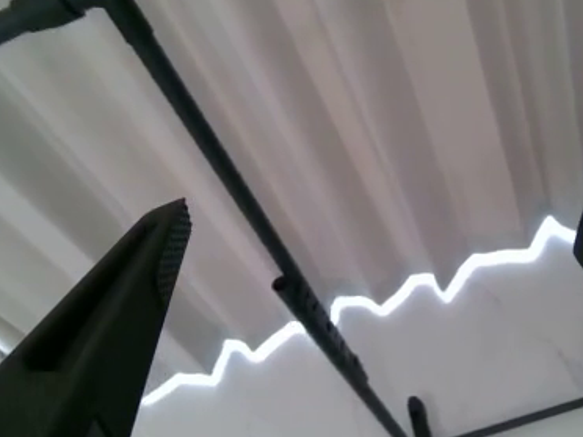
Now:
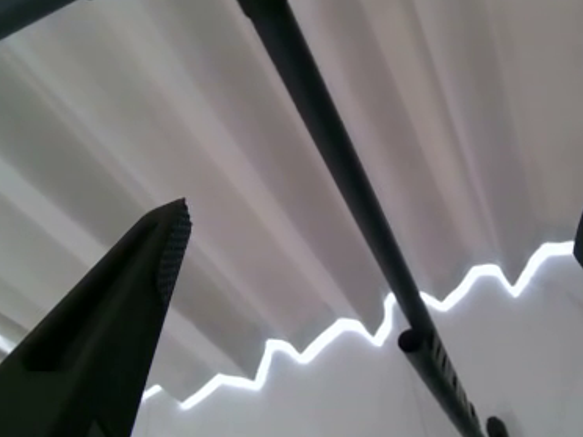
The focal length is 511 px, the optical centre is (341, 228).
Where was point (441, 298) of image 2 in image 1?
[379, 303]
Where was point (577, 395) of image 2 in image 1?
[492, 383]
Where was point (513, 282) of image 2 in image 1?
[443, 290]
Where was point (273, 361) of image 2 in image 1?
[230, 360]
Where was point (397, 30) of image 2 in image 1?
[320, 64]
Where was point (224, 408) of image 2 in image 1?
[183, 405]
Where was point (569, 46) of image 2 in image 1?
[468, 79]
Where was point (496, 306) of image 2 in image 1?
[429, 311]
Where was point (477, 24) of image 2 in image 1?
[387, 60]
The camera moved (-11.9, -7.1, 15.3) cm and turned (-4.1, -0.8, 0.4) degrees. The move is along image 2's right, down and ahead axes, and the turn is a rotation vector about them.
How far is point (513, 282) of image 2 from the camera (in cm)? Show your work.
Same point in image 1: (443, 290)
Lens distortion: small
Corrected for the turn = (443, 290) rotated by (4.1, 0.8, -0.4) degrees = (450, 253)
Shift in x = 450 - 513 = -63 px
Pixels from centre = 450 - 341 = 109 px
Depth = (focal length × move right - pixels from centre × move ahead) / shift = (511 × (-11.9) - 109 × 15.3) / (-63) = (-6080.9 - 1667.7) / (-63) = -7748.6 / (-63) = 123.0 cm
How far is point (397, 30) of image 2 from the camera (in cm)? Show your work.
Same point in image 1: (320, 64)
Lens distortion: small
Corrected for the turn = (320, 64) rotated by (4.1, 0.8, -0.4) degrees = (325, 23)
Shift in x = 325 - 397 = -72 px
Pixels from centre = 325 - 341 = -16 px
Depth = (focal length × move right - pixels from centre × move ahead) / shift = (511 × (-11.9) - (-16) × 15.3) / (-72) = (-6080.9 - (-244.8)) / (-72) = -5836.1 / (-72) = 81.1 cm
